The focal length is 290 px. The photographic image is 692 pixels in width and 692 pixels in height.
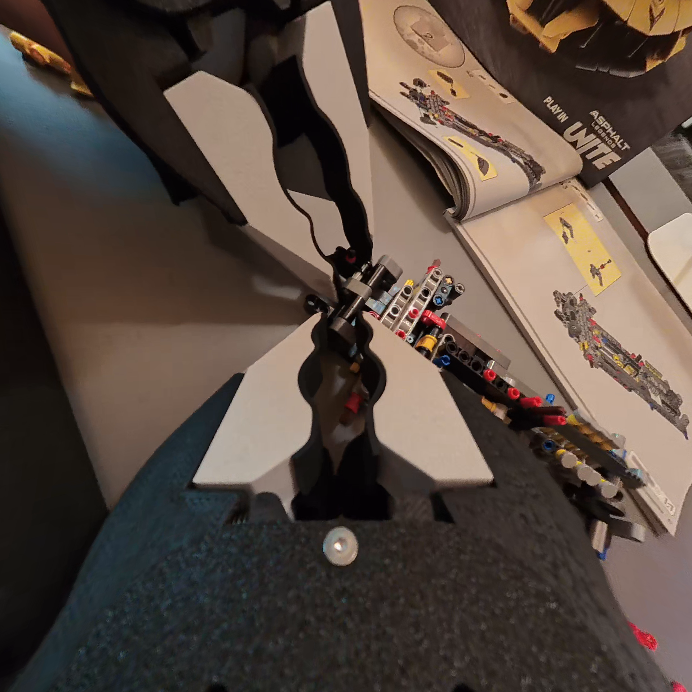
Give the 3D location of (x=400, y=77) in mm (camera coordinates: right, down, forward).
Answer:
(48, -237, 256)

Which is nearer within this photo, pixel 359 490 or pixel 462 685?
pixel 462 685

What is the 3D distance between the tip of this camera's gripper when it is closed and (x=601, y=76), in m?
0.342

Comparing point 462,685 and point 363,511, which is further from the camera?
point 363,511

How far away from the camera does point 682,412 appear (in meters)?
0.243

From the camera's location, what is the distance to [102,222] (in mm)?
144

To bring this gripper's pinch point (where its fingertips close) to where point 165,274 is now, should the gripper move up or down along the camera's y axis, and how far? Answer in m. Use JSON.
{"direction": "up", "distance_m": 0.021}

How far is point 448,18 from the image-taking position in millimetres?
312

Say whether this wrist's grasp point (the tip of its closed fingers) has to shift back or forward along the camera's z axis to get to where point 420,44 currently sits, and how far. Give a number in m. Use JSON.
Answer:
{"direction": "forward", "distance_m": 0.136}

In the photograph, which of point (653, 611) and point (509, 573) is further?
point (653, 611)

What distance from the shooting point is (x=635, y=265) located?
0.290 m

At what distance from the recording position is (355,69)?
0.114 metres

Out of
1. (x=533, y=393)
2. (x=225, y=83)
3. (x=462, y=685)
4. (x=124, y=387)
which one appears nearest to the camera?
(x=462, y=685)

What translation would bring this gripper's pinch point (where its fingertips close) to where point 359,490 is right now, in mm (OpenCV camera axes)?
(7, 87, -8)

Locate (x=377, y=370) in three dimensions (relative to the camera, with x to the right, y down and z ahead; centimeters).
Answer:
(1.1, 0.8, 9.9)

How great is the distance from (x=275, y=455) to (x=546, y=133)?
1.289ft

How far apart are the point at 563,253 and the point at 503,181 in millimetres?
89

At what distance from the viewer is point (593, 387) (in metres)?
0.218

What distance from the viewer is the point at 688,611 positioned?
18.6cm

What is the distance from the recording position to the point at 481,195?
21.1 cm

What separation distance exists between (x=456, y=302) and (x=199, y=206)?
0.172 m

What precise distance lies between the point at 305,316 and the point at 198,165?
86mm

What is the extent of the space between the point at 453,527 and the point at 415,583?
1.2cm

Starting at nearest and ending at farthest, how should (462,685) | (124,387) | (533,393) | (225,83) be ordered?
(462,685) < (225,83) < (124,387) < (533,393)

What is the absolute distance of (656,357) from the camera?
0.255 m

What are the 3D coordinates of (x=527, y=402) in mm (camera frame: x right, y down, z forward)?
(93, 29, 149)

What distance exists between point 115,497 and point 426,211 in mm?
248
